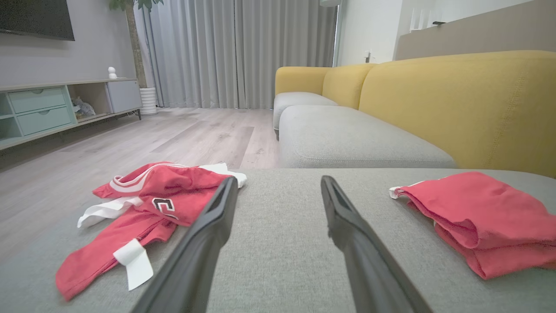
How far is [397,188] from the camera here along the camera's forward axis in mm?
340

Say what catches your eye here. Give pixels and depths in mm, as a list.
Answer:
- yellow backrest (469, 99): 697 mm
- low cabinet (52, 108): 1518 mm

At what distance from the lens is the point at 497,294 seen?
202mm

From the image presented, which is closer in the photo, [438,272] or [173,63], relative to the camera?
[438,272]

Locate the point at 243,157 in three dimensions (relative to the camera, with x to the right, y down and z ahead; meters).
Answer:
(-0.252, -0.062, 1.558)

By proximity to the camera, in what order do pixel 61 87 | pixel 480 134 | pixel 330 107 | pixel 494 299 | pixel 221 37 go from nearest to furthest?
pixel 494 299
pixel 480 134
pixel 330 107
pixel 61 87
pixel 221 37

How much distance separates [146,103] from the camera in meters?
2.842

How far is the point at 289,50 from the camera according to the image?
334.7 cm

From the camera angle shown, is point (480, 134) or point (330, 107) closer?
point (480, 134)

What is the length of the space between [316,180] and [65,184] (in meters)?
1.459

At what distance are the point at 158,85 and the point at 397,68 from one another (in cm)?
355.5

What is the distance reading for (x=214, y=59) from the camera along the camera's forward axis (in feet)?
10.993

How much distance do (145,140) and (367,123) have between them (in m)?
1.832

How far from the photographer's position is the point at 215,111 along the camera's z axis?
3.292 meters

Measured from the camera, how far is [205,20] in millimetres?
3149

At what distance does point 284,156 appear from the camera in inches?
35.47

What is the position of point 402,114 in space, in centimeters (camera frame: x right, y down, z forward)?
(63.4, -26.1, 107.1)

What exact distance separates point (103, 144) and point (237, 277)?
83.65 inches
